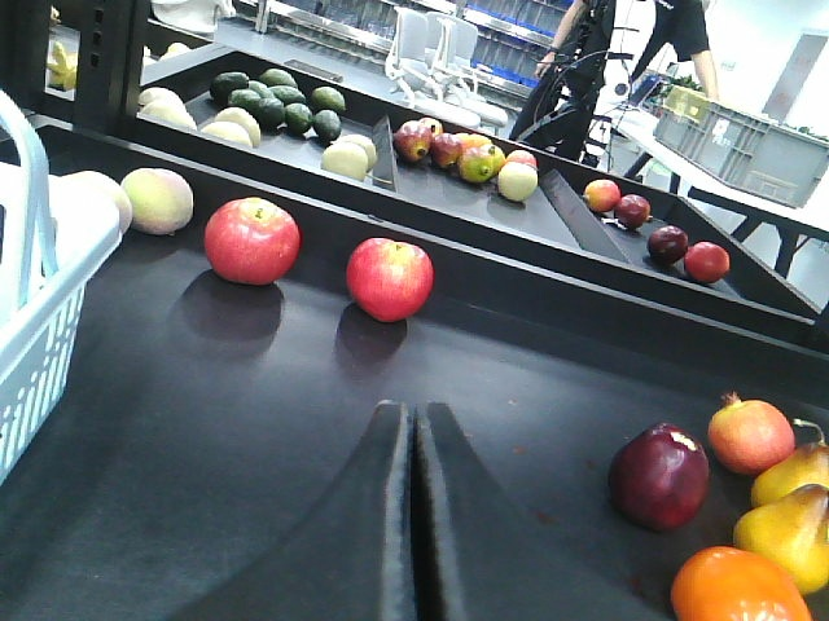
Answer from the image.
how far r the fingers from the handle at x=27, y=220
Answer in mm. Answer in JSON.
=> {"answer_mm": 246}
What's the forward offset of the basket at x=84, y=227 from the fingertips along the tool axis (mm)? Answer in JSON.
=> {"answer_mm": 281}
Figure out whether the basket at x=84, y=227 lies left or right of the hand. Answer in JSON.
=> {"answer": "left"}
